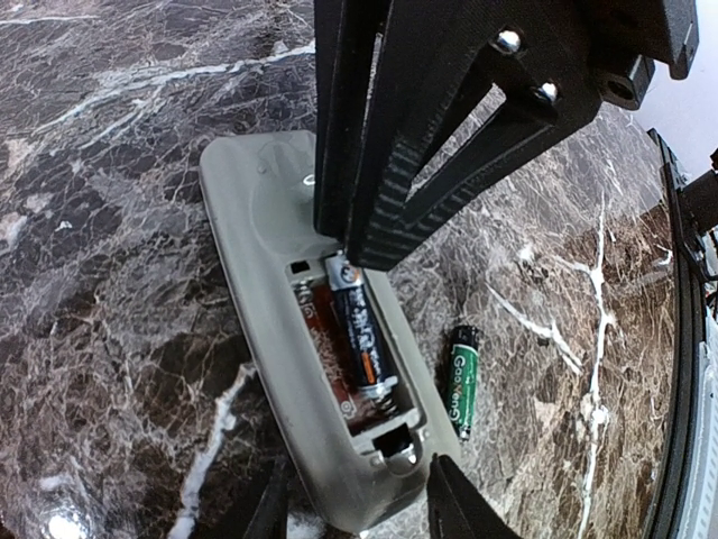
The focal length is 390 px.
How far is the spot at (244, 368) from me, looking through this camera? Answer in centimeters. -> roughly 11.2 cm
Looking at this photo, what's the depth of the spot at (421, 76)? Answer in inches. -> roughly 2.6 in
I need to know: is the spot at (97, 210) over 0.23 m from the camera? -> no
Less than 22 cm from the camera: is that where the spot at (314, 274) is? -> yes
